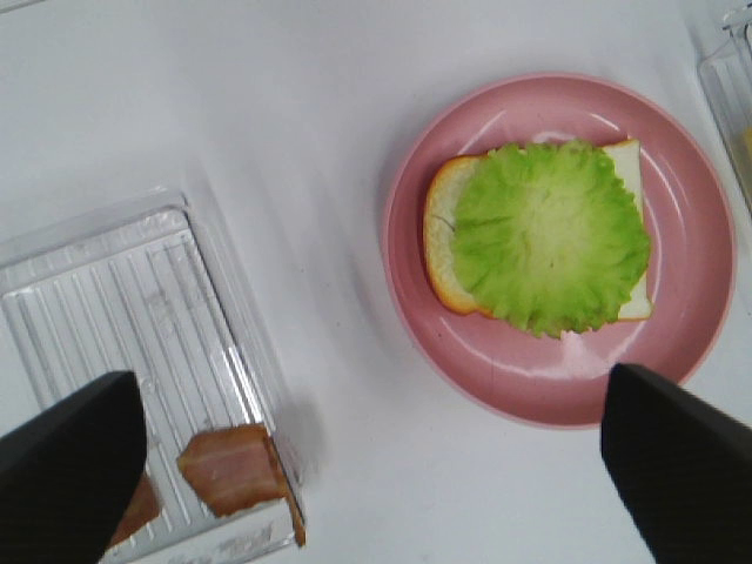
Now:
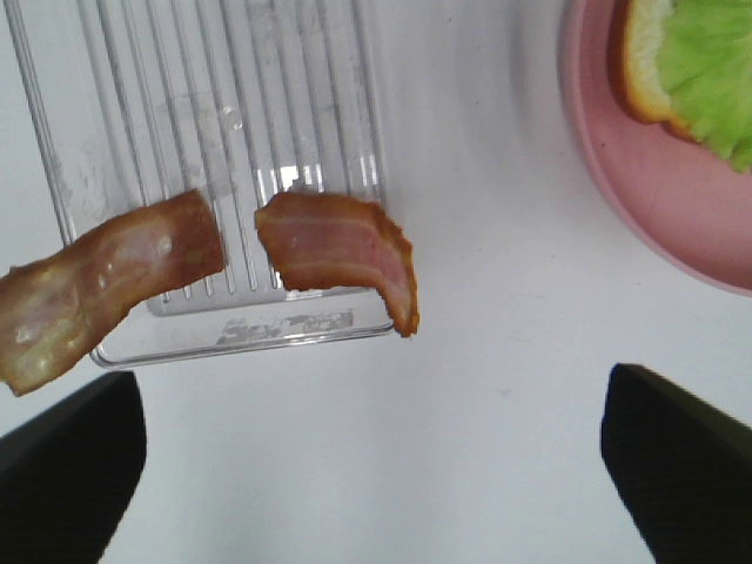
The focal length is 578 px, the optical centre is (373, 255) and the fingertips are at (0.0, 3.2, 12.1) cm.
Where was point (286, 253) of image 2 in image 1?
[209, 485]
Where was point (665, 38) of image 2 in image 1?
[455, 255]
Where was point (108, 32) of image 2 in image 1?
[38, 345]
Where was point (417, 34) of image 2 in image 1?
[280, 286]
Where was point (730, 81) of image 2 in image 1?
[510, 273]
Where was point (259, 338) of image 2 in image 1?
out of view
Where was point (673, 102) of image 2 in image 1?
[475, 297]
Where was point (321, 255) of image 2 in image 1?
[239, 480]
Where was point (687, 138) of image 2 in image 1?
[497, 319]
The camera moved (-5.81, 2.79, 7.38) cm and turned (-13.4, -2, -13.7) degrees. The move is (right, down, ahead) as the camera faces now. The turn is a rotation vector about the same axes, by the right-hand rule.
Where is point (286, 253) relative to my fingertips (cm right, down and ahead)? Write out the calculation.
Same point in image 1: (209, 485)
Lens distortion: small
Without the rotation = (209, 485) rotated by (13.4, 2, 13.7) degrees = (208, 300)
Parallax in x = 208 - 286 = -78 px
Pixels from centre = 208 - 373 = -165 px
Depth = (focal length · move right - pixels from centre · move ahead) / parallax = (578 · (-5.81) - (-165) · 7.38) / (-78) = (-3358.18 - (-1217.7)) / (-78) = -2140.48 / (-78) = 27.4 cm
Right of the camera = (x - centre x) · depth / focal length = (286 - 373) · 27.4 / 578 = -4.1 cm
Down from the camera = (y - centre y) · depth / focal length = (253 - 255) · 27.4 / 578 = -0.1 cm
From the fingertips = (right, down, depth) - fingertips = (-4.1, -0.1, 27.4) - (0.0, 3.2, 12.1) = (-4.1, -3.3, 15.3) cm
Between the fingers? no
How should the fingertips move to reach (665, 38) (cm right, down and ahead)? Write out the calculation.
Same point in image 1: (455, 255)
Lens distortion: small
Without the rotation = (455, 255) rotated by (13.4, 2, 13.7) degrees = (492, 141)
Parallax in x = 492 - 665 = -173 px
Pixels from centre = 492 - 373 = 119 px
Depth = (focal length · move right - pixels from centre · move ahead) / parallax = (578 · (-5.81) - 119 · 7.38) / (-173) = (-3358.18 - 878.22) / (-173) = -4236.4 / (-173) = 24.5 cm
Right of the camera ≈ 12.2 cm
Down from the camera ≈ -9.1 cm
From the fingertips = (right, down, depth) - fingertips = (12.2, -9.1, 24.5) - (0.0, 3.2, 12.1) = (12.2, -12.3, 12.4) cm
Between the fingers? no
